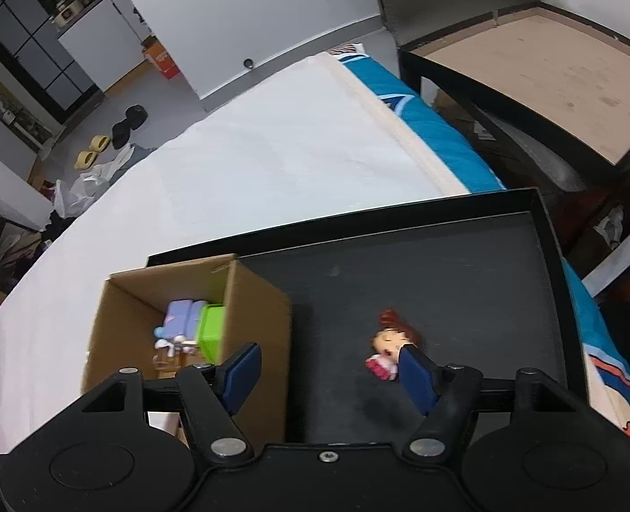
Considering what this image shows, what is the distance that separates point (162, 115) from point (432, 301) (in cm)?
171.8

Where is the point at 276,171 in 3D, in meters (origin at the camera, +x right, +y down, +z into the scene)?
(-0.045, -0.098, 0.384)

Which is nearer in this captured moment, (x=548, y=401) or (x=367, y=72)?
(x=548, y=401)

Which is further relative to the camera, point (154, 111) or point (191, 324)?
point (154, 111)

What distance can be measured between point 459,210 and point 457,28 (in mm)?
387

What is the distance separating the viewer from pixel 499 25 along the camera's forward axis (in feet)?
1.45

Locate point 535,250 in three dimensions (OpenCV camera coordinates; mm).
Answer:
(185, -6, 241)

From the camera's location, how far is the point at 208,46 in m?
1.15

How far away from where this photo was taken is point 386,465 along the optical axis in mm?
51

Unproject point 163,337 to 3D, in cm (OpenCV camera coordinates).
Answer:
(-13.3, 7.1, 27.0)

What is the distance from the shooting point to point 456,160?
30.6 centimetres

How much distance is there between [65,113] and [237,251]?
3.29 m

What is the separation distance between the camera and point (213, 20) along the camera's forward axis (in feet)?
3.49

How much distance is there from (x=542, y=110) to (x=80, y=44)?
105.76 inches

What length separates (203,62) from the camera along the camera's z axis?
1204mm

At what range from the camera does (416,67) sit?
412 millimetres

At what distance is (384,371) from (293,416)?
86 millimetres

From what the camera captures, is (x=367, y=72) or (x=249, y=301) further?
(x=367, y=72)

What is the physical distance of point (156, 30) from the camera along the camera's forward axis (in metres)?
1.00

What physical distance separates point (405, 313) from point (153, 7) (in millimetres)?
1375

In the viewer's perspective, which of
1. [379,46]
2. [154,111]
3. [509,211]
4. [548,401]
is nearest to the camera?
[548,401]

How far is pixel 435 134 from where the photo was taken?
12.98 inches

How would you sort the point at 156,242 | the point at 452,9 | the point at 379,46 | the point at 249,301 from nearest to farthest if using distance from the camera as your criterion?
the point at 249,301 < the point at 156,242 < the point at 452,9 < the point at 379,46
